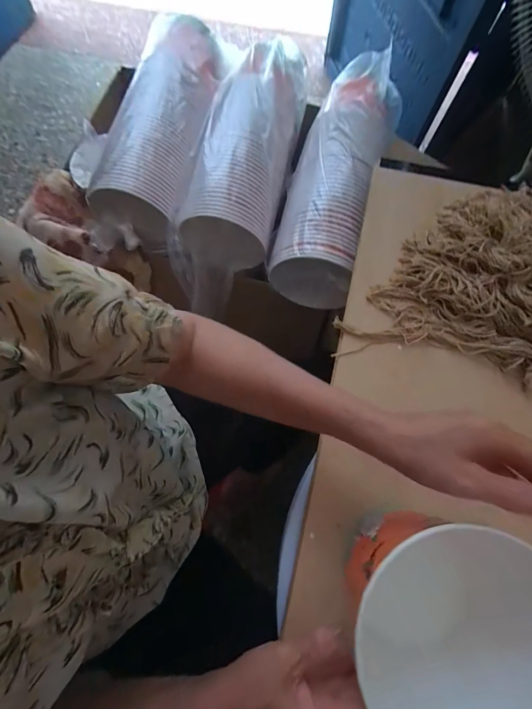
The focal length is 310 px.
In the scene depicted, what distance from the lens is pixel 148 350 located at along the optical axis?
0.258m

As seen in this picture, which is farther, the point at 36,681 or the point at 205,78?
the point at 205,78

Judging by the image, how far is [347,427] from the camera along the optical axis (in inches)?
10.47

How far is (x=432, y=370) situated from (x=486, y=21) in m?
0.978

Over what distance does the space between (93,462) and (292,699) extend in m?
0.259

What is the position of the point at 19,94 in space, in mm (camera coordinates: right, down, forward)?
(-1165, -1232, 1463)

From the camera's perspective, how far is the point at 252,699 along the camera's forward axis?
26.1 centimetres

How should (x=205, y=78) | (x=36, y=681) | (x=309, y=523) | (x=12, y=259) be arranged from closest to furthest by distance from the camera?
(x=12, y=259) < (x=36, y=681) < (x=309, y=523) < (x=205, y=78)

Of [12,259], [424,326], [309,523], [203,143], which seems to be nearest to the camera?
[12,259]

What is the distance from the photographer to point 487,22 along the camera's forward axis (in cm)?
76.5

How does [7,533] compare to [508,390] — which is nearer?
[7,533]

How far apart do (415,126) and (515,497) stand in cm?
119.5

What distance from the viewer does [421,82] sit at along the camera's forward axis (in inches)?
38.59

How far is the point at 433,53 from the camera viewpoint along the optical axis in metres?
0.926

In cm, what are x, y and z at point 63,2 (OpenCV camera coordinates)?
(-99.0, -172.2, 151.2)

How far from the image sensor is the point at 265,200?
0.553 m

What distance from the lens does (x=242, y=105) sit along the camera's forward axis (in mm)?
597

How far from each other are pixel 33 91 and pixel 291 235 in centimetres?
185.0

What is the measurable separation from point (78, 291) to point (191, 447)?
11.27 inches

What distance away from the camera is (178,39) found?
0.610 m

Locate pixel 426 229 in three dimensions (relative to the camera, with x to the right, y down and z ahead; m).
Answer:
(0.228, -0.178, 0.440)

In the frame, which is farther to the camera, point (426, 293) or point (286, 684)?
point (426, 293)

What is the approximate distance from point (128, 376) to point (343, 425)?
186 millimetres
